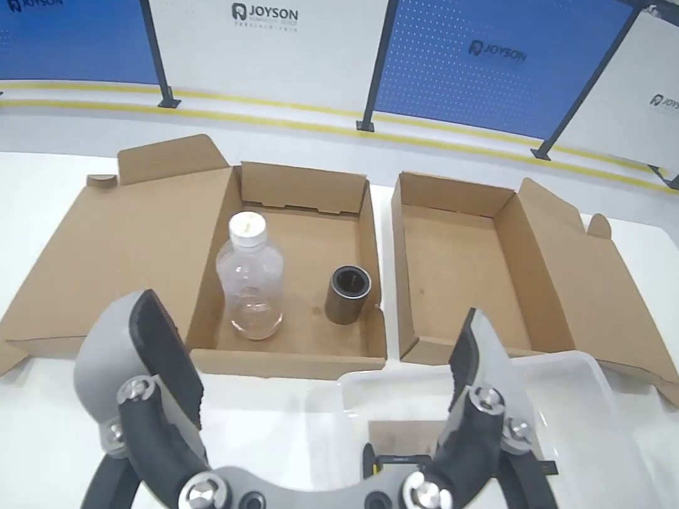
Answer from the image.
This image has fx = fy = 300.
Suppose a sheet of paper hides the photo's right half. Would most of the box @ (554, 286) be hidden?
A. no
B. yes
B.
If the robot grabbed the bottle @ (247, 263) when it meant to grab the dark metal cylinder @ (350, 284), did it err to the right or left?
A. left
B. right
A.
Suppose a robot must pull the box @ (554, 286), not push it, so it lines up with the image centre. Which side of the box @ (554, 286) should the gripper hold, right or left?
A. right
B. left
B.
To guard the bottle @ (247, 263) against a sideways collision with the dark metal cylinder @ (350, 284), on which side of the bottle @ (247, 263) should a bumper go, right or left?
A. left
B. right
B.
